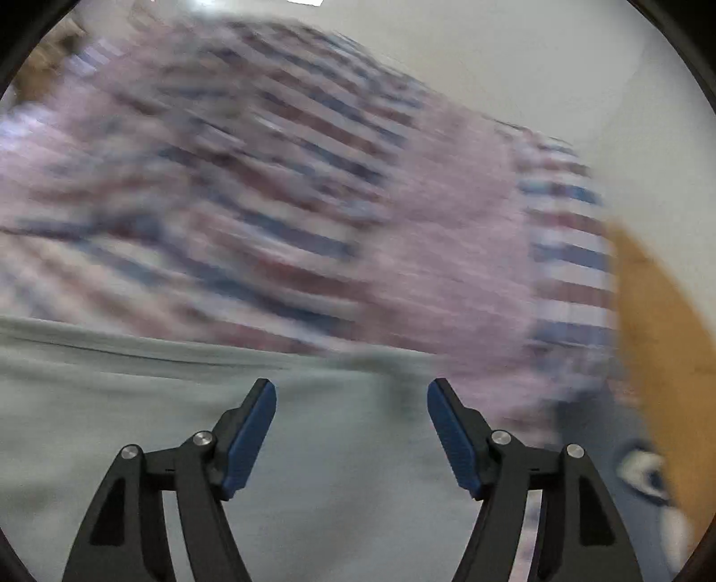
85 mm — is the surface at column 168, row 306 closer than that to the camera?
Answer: Nope
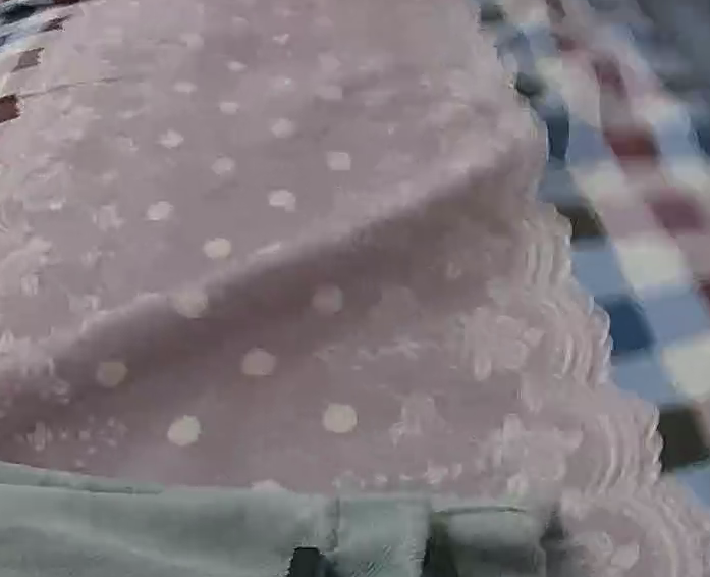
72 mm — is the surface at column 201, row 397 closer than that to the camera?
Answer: Nope
